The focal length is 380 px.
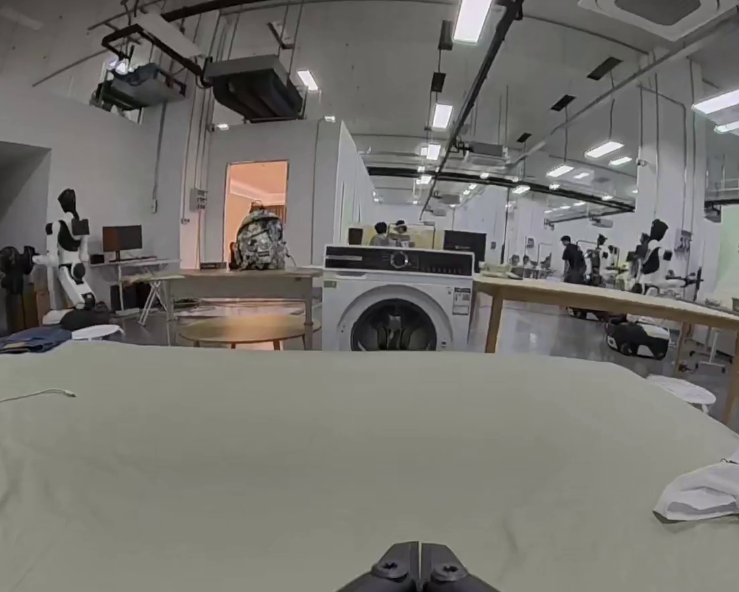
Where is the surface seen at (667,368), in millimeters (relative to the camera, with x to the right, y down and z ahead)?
(3111, 613, 3142)

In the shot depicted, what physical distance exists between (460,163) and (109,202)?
6978mm

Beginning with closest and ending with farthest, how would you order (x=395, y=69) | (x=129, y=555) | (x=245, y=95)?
1. (x=129, y=555)
2. (x=245, y=95)
3. (x=395, y=69)

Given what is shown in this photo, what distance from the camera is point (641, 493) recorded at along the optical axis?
0.34m

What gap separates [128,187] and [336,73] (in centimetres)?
521.5

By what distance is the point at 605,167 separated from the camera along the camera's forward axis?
23.982 ft

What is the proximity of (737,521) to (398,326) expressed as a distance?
134.2 cm

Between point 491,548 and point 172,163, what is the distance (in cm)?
680.0

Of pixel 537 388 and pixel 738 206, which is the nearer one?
pixel 537 388

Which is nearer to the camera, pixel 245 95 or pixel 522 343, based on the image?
pixel 522 343

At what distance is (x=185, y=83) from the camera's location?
17.594 feet

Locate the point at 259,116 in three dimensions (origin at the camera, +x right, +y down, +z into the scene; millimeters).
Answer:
(-1875, -3071, 6016)

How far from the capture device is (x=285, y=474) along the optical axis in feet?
1.36

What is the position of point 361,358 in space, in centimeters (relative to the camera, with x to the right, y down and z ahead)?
(-2.0, 15.2, 92.7)

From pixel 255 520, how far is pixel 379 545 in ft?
0.43

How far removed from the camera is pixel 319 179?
6.38m

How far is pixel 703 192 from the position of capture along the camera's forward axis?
15.868ft

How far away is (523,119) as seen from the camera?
8401mm

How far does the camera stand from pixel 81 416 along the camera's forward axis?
1.725 feet

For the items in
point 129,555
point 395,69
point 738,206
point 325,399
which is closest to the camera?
point 129,555

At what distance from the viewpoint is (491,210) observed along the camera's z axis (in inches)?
315.01

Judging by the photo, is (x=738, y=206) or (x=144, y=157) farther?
(x=144, y=157)

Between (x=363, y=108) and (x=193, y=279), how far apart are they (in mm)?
8188
